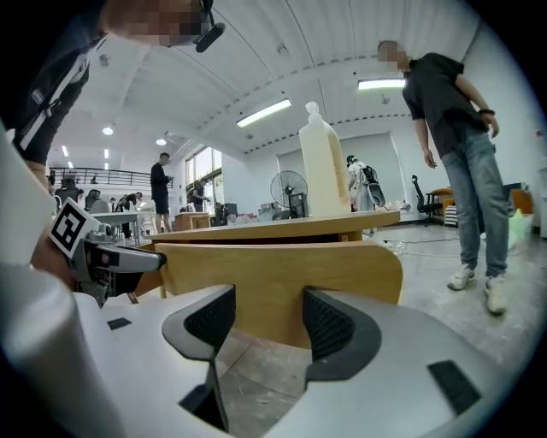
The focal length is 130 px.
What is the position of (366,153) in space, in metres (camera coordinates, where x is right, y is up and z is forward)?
(2.554, 1.881, 2.778)

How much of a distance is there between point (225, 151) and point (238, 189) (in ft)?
4.63

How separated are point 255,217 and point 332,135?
3.46m

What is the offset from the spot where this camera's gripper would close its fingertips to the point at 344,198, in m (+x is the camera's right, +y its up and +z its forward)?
(0.159, 0.105, 0.137)

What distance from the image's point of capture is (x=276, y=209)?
3437 mm

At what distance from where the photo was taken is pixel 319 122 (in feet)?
0.76

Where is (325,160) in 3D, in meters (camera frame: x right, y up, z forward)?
(0.106, 0.124, 0.230)

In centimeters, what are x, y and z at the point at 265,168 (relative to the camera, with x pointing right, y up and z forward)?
(-20.2, 174.4, 395.9)

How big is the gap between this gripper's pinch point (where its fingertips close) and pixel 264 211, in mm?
3358

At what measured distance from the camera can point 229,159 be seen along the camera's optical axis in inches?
177.43

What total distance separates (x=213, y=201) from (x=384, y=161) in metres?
6.22

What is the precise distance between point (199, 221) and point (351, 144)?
4199 mm

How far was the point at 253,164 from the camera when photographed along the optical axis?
411.5 cm

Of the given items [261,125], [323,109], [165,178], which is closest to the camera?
[165,178]

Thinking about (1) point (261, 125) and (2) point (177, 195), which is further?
(2) point (177, 195)

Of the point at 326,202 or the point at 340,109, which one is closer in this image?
the point at 326,202

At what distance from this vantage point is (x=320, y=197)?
0.797ft

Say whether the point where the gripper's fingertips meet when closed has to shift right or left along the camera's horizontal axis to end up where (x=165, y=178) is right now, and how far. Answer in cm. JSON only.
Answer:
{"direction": "left", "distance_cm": 189.4}

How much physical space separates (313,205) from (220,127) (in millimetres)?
3506

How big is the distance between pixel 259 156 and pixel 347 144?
8.902 feet

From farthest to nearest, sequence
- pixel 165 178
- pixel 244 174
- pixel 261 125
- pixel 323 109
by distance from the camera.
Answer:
1. pixel 244 174
2. pixel 261 125
3. pixel 323 109
4. pixel 165 178

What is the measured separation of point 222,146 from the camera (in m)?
3.21

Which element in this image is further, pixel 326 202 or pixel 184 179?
pixel 184 179

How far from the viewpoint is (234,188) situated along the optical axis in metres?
4.52

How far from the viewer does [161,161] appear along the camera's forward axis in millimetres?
1805

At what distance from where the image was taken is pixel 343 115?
239.1 cm
